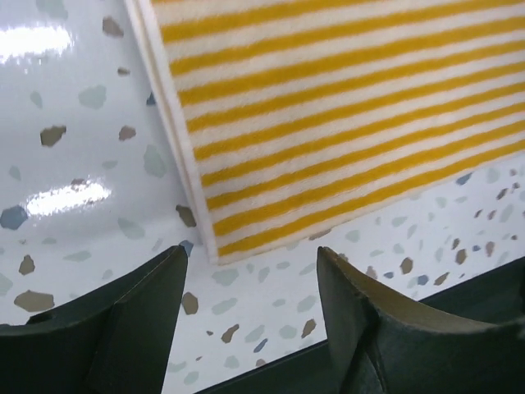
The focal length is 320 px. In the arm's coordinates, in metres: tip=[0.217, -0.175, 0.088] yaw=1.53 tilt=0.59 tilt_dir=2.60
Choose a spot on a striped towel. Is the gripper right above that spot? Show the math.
Striped towel: at (310, 111)
Spot straight below the gripper: (221, 203)
Offset right in the picture: about 0.061 m
Offset up in the picture: about 0.059 m
Picture right, in the arm's axes = (cos(yaw), sin(yaw)) = (cos(1.53), sin(1.53)) = (0.041, 0.999)
Picture up, in the arm's axes = (-sin(yaw), cos(yaw)) = (-0.999, 0.041)
Move = offset right * picture right + offset up * picture up = 0.061 * (0.041, 0.999) + 0.059 * (-0.999, 0.041) = (-0.056, 0.063) m
Goal = tip + move = (0.217, -0.175) + (-0.056, 0.063) = (0.161, -0.112) m
Length of the move = sqrt((-0.056)^2 + 0.063^2) = 0.084 m
Lined up (within 0.02 m)? 0.084 >= 0.02, so no
